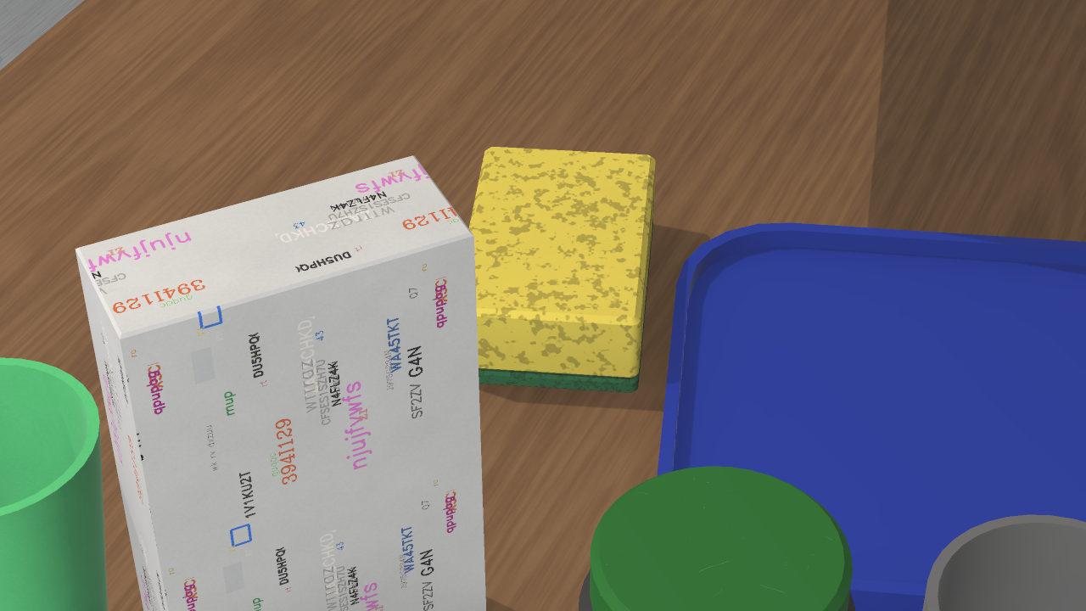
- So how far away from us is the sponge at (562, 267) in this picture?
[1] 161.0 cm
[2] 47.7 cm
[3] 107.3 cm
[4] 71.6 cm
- 4
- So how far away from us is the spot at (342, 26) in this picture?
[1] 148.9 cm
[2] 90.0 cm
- 2
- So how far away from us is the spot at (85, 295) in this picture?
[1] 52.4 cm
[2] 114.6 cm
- 1
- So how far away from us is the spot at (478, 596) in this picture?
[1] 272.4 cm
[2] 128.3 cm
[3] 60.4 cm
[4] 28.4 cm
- 3
